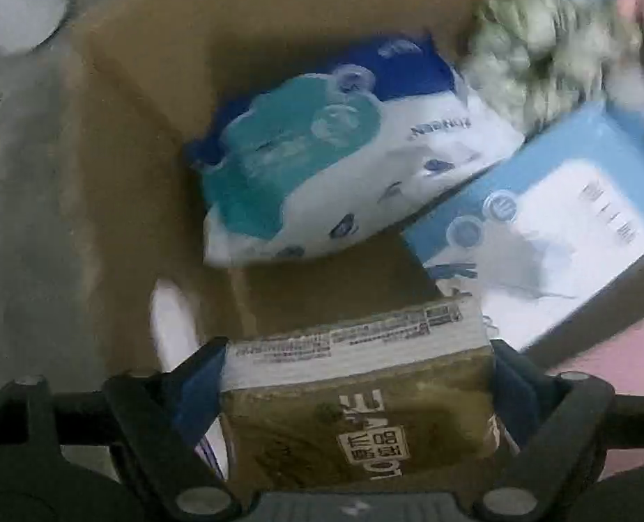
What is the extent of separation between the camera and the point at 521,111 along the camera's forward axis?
244mm

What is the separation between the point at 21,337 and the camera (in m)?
0.940

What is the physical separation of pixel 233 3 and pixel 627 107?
199 mm

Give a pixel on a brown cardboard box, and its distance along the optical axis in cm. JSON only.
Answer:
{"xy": [140, 92], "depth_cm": 23.7}

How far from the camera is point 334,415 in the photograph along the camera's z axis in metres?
0.117

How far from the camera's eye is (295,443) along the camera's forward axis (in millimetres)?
120

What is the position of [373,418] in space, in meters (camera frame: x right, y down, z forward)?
(0.011, 0.036, 0.116)

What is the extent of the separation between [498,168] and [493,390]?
15.3cm

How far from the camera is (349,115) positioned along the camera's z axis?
237mm

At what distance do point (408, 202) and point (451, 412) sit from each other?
0.478ft

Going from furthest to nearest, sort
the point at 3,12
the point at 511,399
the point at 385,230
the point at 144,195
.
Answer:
the point at 3,12, the point at 385,230, the point at 144,195, the point at 511,399

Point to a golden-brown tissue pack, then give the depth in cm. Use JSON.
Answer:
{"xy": [359, 411], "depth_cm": 11.6}

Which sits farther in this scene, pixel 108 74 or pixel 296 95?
pixel 296 95

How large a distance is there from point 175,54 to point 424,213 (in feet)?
0.463

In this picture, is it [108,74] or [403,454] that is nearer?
[403,454]

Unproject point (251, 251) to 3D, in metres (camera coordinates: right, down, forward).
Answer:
(-0.032, -0.004, 0.239)

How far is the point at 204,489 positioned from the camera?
2.50 inches

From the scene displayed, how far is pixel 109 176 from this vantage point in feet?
0.636

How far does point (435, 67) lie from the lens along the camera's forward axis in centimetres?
24.8

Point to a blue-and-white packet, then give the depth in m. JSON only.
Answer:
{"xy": [341, 147], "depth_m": 0.233}
